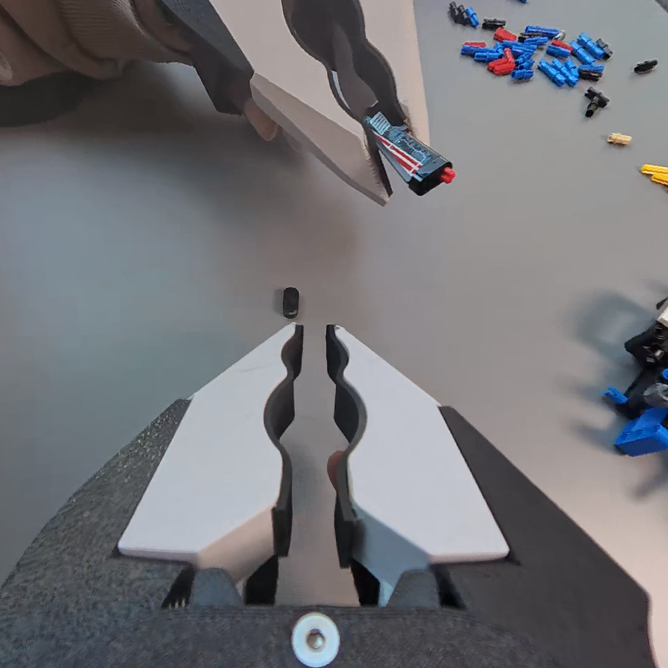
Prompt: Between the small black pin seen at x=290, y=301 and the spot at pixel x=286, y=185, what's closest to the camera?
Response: Weighing the small black pin seen at x=290, y=301 against the spot at pixel x=286, y=185 for camera distance, the nearer is the small black pin seen at x=290, y=301.

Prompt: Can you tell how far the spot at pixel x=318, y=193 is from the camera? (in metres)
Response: The spot at pixel x=318, y=193 appears at a camera distance of 0.230 m.

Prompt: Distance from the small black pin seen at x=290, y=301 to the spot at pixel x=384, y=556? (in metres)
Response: The distance of the spot at pixel x=384, y=556 from the small black pin seen at x=290, y=301 is about 0.137 m.

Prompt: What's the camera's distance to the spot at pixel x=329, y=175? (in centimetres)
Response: The range from the camera to the spot at pixel x=329, y=175 is 23.6 cm.

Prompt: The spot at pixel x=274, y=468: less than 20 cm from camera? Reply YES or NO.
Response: YES.

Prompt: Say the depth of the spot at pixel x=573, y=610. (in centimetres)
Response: From the lens, the spot at pixel x=573, y=610 is about 5.5 cm away.

